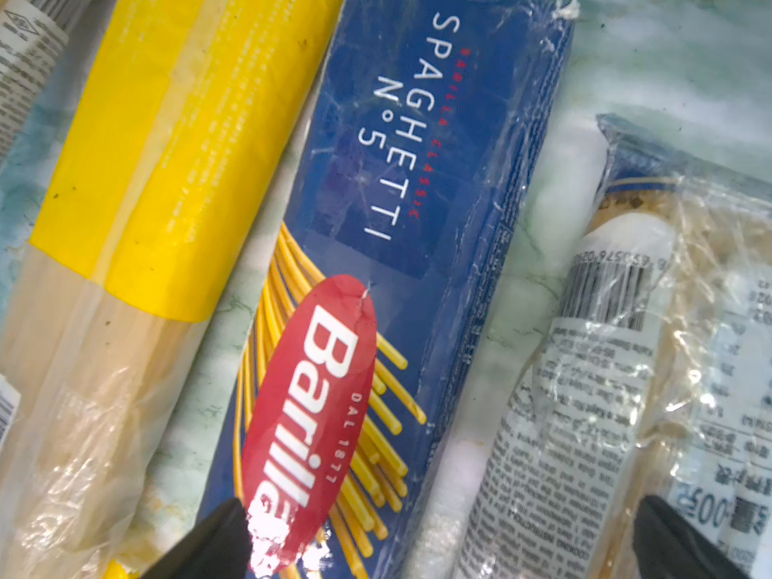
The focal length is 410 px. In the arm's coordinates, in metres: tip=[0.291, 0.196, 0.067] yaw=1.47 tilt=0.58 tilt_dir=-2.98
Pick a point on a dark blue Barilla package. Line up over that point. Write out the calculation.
Dark blue Barilla package: pixel (445, 61)
Spot straight below the gripper: (453, 450)
Offset right in the picture ≈ 0.000 m
Offset up in the picture ≈ 0.119 m
Picture right, in the arm's axes = (cos(yaw), sin(yaw)) = (cos(1.47), sin(1.47)) = (0.101, 0.995)
Picture up, in the arm's axes = (-sin(yaw), cos(yaw)) = (-0.995, 0.101)
Move = offset right * picture right + offset up * picture up = 0.000 * (0.101, 0.995) + 0.119 * (-0.995, 0.101) = (-0.118, 0.012) m
Goal = tip + move = (0.291, 0.196) + (-0.118, 0.012) = (0.173, 0.208) m
Length of the move = sqrt((-0.118)^2 + 0.012^2) = 0.119 m
Lined up to begin with (within 0.02 m)? 0.119 >= 0.02, so no
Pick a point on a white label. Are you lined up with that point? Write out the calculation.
White label: pixel (576, 403)
Spot straight below the gripper: (453, 450)
Offset right in the picture ≈ 0.038 m
Offset up in the picture ≈ 0.023 m
Picture right, in the arm's axes = (cos(yaw), sin(yaw)) = (cos(1.47), sin(1.47)) = (0.101, 0.995)
Picture up, in the arm's axes = (-sin(yaw), cos(yaw)) = (-0.995, 0.101)
Move = offset right * picture right + offset up * picture up = 0.038 * (0.101, 0.995) + 0.023 * (-0.995, 0.101) = (-0.019, 0.040) m
Goal = tip + move = (0.291, 0.196) + (-0.019, 0.040) = (0.272, 0.236) m
Length of the move = sqrt((-0.019)^2 + 0.040^2) = 0.044 m
Lined up (within 0.02 m)? 0.044 >= 0.02, so no
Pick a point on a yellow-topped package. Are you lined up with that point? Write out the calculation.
Yellow-topped package: pixel (229, 2)
Spot straight below the gripper: (453, 450)
Offset right in the picture ≈ -0.079 m
Offset up in the picture ≈ 0.151 m
Picture right, in the arm's axes = (cos(yaw), sin(yaw)) = (cos(1.47), sin(1.47)) = (0.101, 0.995)
Picture up, in the arm's axes = (-sin(yaw), cos(yaw)) = (-0.995, 0.101)
Move = offset right * picture right + offset up * picture up = -0.079 * (0.101, 0.995) + 0.151 * (-0.995, 0.101) = (-0.158, -0.063) m
Goal = tip + move = (0.291, 0.196) + (-0.158, -0.063) = (0.133, 0.133) m
Length of the move = sqrt((-0.158)^2 + (-0.063)^2) = 0.170 m
Lined up (within 0.02 m)? 0.170 >= 0.02, so no
